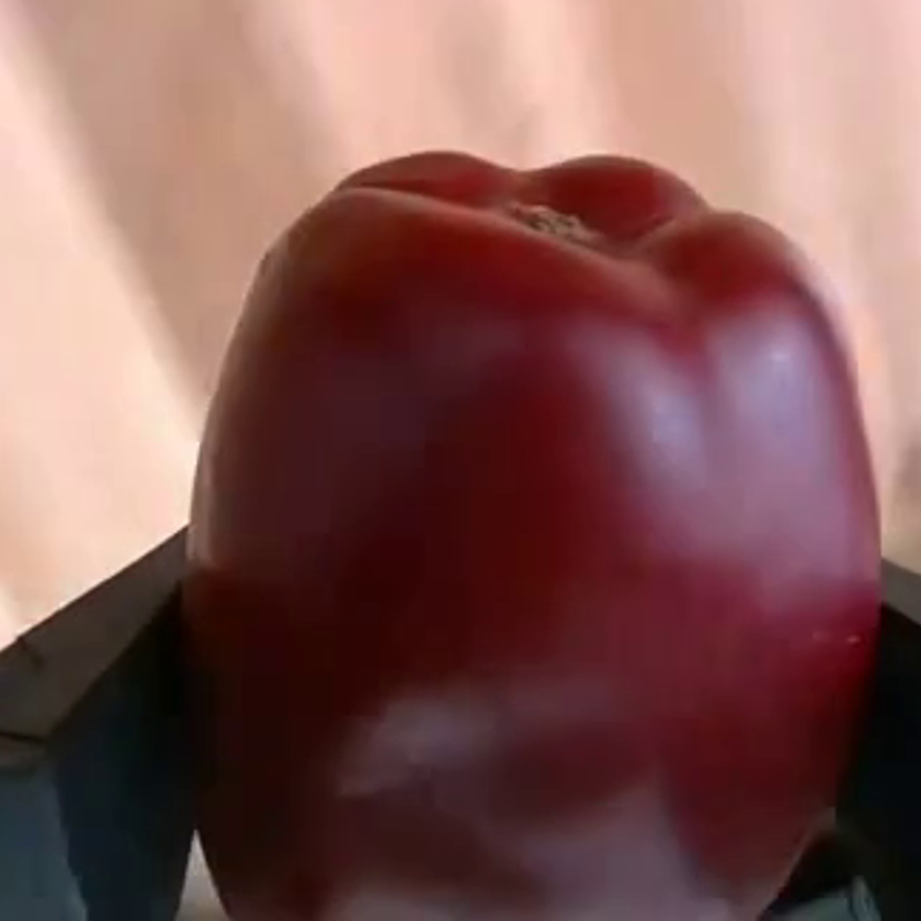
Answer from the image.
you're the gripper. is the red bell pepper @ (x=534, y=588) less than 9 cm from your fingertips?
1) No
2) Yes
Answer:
2)
